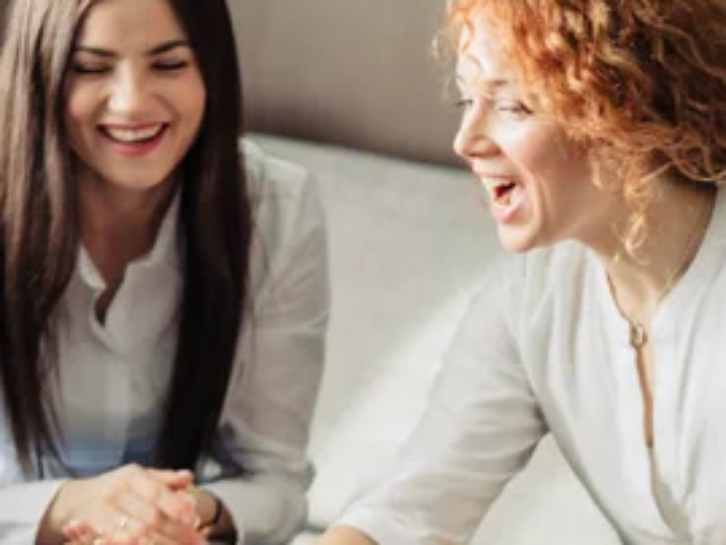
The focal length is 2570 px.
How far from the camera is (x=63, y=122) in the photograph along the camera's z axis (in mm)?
2471

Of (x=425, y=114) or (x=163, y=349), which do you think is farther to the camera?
(x=425, y=114)

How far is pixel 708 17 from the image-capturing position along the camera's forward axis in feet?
6.88

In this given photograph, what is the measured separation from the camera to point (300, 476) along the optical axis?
8.64 feet

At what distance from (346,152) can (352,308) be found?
218 millimetres

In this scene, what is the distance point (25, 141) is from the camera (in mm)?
2464

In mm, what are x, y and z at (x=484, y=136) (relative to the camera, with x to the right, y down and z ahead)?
(100, -112, 2117)

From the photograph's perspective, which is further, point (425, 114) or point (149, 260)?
point (425, 114)

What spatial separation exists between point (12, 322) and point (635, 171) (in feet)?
2.38

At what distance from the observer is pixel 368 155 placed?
307 cm

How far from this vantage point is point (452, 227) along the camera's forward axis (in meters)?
2.93

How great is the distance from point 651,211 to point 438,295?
2.64 ft

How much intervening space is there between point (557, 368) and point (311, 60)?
1.10 metres

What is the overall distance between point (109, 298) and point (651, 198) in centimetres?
70

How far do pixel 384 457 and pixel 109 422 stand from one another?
1.30 feet

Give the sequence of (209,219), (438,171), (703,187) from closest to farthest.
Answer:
(703,187)
(209,219)
(438,171)

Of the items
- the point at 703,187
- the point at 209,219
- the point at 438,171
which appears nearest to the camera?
the point at 703,187

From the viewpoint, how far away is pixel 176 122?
2482 millimetres

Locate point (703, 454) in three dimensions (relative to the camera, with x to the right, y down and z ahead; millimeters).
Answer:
(283, 152, 2151)

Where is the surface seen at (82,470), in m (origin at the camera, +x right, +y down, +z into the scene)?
(-0.29, 0.20, 2.62)

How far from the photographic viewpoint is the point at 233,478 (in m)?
2.62

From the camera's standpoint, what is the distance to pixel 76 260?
8.33 feet

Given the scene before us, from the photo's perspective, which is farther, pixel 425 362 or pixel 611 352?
pixel 425 362
